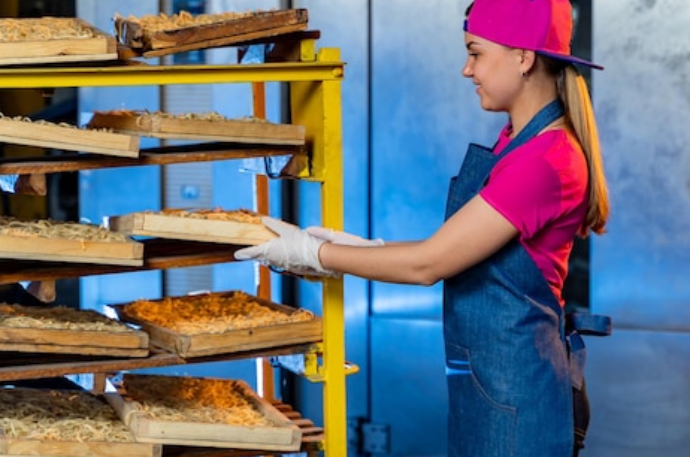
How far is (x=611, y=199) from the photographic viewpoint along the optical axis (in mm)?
5609

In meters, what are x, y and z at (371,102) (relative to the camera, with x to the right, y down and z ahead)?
(0.10, -0.49, 5.87)

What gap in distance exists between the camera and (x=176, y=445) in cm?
378

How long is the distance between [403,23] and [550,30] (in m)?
2.42

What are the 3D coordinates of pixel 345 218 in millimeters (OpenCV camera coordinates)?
(3, -38, 5906)

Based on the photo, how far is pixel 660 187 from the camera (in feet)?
18.3

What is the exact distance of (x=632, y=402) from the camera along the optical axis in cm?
569

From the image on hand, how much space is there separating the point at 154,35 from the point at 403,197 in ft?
7.83

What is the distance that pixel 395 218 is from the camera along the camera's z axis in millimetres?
5874

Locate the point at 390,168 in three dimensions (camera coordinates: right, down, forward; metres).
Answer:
(0.18, -0.24, 5.87)

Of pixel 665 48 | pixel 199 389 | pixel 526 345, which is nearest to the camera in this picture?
pixel 526 345

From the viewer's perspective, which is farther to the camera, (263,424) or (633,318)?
(633,318)

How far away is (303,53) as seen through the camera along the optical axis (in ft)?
12.5

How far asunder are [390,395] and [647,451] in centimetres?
102

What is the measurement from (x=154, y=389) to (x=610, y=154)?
2285mm

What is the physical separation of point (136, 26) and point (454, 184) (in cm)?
86

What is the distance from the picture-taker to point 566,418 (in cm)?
353

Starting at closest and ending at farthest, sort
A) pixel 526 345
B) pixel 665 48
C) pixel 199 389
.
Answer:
pixel 526 345 → pixel 199 389 → pixel 665 48

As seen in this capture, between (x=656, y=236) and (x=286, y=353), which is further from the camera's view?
(x=656, y=236)

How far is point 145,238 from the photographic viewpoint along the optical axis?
4.33 metres

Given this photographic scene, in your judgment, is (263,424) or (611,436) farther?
(611,436)

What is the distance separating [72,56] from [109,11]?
257cm

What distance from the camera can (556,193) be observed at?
339 centimetres
